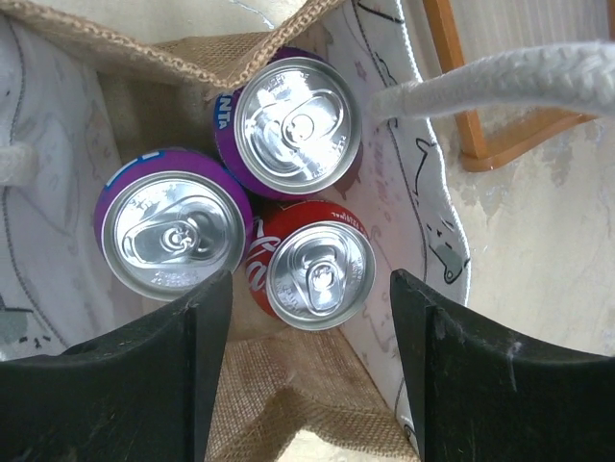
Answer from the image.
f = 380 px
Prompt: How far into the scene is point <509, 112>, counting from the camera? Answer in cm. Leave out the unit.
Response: 32.2

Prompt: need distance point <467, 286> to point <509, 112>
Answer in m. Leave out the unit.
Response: 0.239

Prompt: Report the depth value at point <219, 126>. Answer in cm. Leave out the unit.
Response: 15.3

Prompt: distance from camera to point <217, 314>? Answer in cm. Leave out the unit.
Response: 12.6

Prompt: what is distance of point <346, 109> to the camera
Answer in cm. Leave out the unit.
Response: 15.6

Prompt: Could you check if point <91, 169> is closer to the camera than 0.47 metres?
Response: yes

